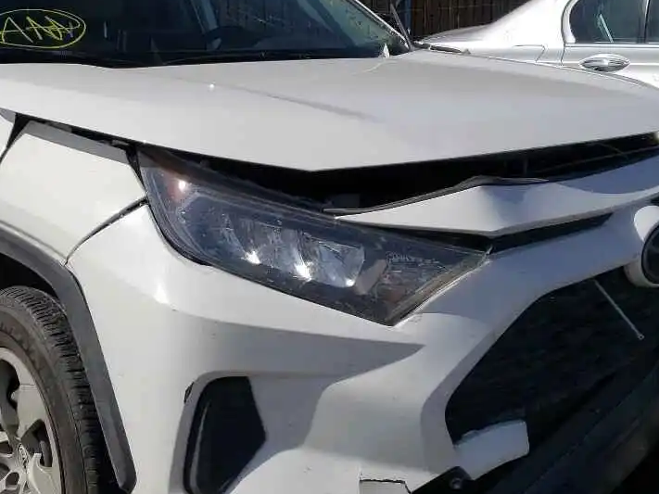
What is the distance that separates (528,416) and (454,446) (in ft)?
0.88

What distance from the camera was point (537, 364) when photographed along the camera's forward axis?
7.82 feet

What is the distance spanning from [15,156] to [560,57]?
383 centimetres

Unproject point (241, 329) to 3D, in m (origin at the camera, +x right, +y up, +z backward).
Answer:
(-0.16, -0.15, -2.15)

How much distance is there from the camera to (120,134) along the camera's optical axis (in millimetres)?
2404

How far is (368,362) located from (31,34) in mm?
1587

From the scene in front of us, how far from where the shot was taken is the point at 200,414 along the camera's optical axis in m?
2.21

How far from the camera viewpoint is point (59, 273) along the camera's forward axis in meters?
2.45

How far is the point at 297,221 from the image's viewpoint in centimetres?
224

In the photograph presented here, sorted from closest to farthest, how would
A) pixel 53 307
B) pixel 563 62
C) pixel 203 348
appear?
pixel 203 348 → pixel 53 307 → pixel 563 62

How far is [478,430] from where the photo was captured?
2272mm

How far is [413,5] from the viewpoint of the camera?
10.5m

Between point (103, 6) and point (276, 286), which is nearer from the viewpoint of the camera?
point (276, 286)

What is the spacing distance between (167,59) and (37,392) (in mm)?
1107

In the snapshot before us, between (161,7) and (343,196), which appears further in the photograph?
(161,7)

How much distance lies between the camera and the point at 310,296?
2184mm

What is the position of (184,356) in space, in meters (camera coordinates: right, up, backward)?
(-0.26, -0.20, -2.18)

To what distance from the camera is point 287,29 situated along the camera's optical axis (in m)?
3.79

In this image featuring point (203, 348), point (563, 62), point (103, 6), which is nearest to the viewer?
point (203, 348)

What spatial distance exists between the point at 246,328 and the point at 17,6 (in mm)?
1596

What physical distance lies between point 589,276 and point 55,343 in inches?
43.0

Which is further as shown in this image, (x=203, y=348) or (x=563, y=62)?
(x=563, y=62)

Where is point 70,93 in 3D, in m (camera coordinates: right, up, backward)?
(-0.57, 0.34, -2.64)
